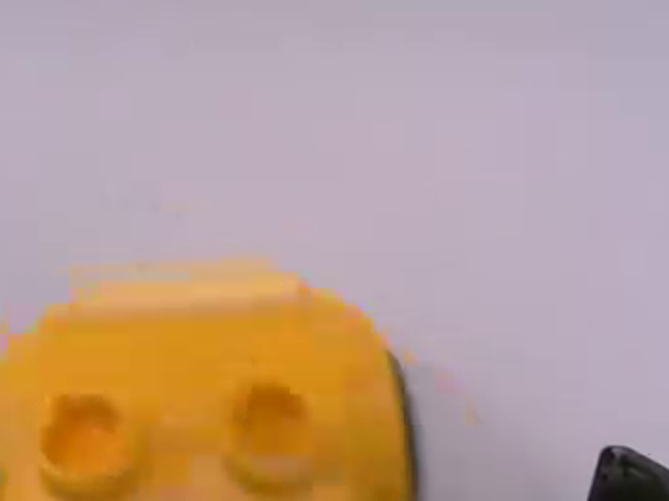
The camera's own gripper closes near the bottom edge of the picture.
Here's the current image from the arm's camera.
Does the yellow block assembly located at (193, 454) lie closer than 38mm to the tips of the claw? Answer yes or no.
yes
